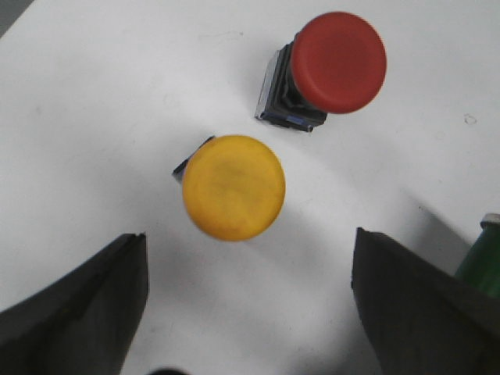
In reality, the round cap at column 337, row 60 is 38 mm wide.
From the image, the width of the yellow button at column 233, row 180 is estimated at 38 mm.
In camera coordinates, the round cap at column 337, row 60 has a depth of 147 mm.
